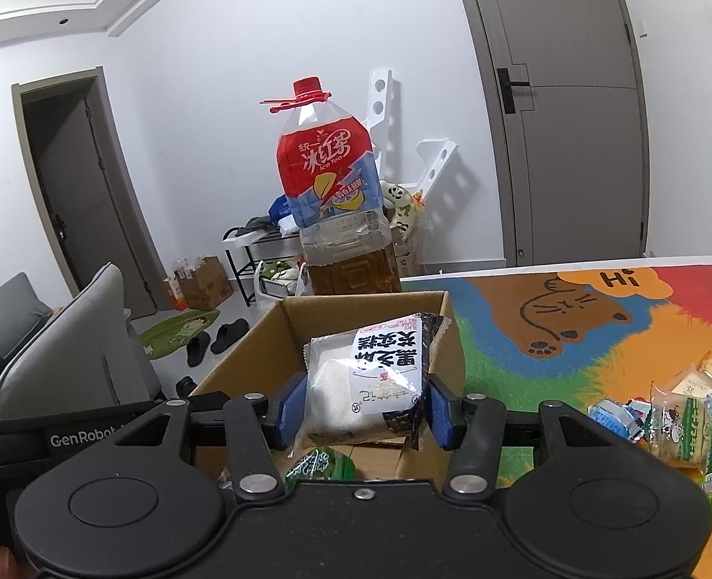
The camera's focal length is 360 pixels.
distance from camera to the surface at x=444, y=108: 156 centimeters
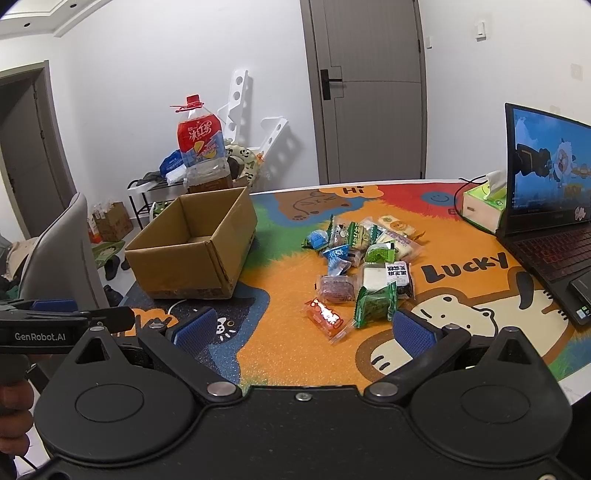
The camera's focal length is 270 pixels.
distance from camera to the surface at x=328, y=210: 60 centimeters
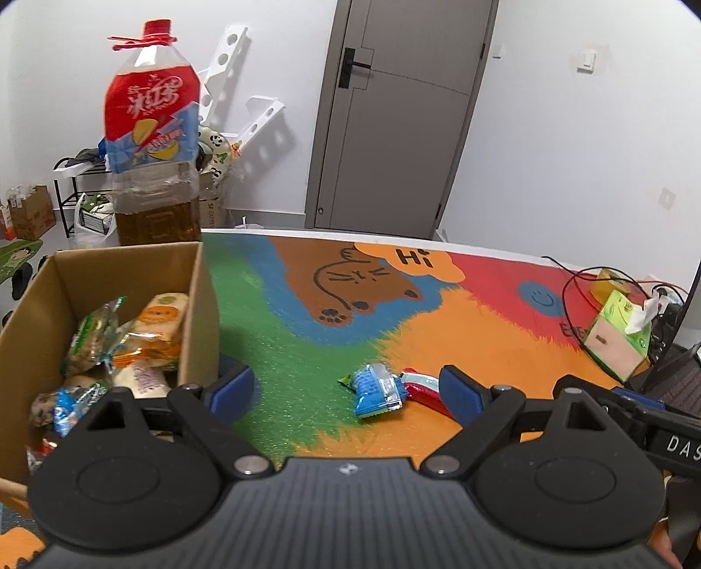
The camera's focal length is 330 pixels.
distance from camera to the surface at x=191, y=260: 24 centimeters
